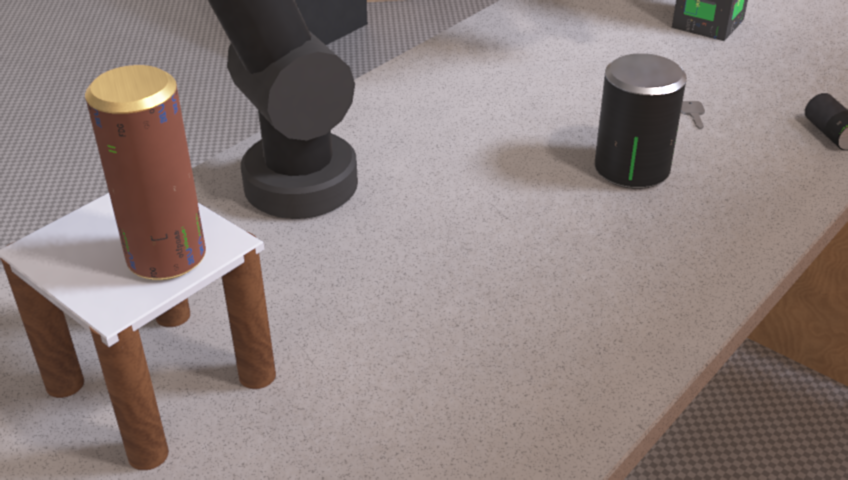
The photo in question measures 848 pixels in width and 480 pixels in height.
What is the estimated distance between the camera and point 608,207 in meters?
0.94

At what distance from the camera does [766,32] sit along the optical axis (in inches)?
48.00

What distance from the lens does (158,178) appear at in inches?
23.95

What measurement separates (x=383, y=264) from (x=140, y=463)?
276 millimetres

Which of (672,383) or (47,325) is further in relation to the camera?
(672,383)

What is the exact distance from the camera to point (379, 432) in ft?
2.38

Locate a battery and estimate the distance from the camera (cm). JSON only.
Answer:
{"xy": [829, 118], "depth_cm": 101.2}

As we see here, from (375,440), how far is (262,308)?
0.409 ft

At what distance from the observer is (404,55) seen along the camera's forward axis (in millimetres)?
1180

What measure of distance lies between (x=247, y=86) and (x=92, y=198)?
4.855 ft

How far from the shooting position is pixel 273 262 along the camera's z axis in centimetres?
87.9

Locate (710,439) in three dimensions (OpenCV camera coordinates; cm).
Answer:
(47.9, 33.3, 167.6)

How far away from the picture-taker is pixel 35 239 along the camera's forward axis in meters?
0.69

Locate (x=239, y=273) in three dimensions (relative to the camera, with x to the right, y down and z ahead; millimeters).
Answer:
(-127, 23, 689)

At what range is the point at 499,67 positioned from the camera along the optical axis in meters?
1.16

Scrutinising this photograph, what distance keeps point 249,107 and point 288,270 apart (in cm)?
173.9

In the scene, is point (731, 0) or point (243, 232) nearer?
point (243, 232)

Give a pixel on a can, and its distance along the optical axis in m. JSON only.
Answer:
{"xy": [147, 170], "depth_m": 0.602}

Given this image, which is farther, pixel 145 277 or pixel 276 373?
pixel 276 373
